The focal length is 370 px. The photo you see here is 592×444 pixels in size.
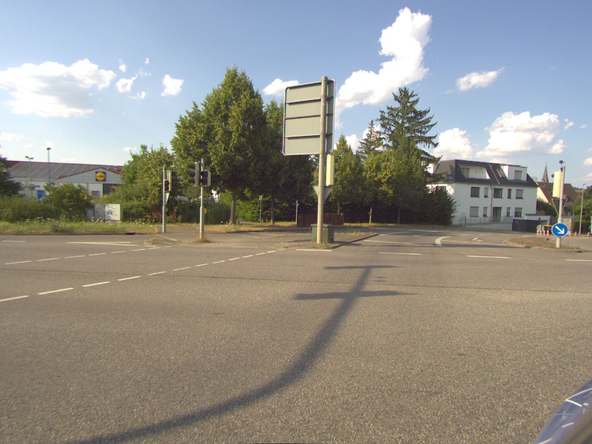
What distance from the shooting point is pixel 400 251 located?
13213 mm

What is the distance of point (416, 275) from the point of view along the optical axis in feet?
27.7

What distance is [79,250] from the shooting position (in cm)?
1138

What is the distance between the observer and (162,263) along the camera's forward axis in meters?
9.13

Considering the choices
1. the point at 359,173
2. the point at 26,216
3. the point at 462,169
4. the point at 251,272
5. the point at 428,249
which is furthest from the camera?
the point at 462,169

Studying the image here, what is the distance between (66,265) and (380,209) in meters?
38.8

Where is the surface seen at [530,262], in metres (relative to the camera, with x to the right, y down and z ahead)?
(6.80, 1.15, 10.98)

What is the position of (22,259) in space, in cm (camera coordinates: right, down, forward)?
(-708, 94, 925)

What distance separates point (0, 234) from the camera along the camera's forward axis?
52.3ft

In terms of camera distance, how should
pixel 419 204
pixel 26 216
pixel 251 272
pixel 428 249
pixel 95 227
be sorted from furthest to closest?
pixel 419 204
pixel 26 216
pixel 95 227
pixel 428 249
pixel 251 272

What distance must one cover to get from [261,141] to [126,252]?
12.7 metres

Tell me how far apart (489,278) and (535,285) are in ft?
2.82

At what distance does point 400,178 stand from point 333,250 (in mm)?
33788

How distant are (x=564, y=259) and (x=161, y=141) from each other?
2688 centimetres

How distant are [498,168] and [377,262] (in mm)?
59111

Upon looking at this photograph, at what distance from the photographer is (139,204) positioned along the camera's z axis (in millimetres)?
26754

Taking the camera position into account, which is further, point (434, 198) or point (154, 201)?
point (434, 198)

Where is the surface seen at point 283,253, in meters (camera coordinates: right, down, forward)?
(-0.40, 0.96, 11.63)

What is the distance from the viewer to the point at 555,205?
68727mm

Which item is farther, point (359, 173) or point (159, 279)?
point (359, 173)

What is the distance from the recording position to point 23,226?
17.3 metres

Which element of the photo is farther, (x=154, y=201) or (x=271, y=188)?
(x=154, y=201)

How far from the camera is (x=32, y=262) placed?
8.76m
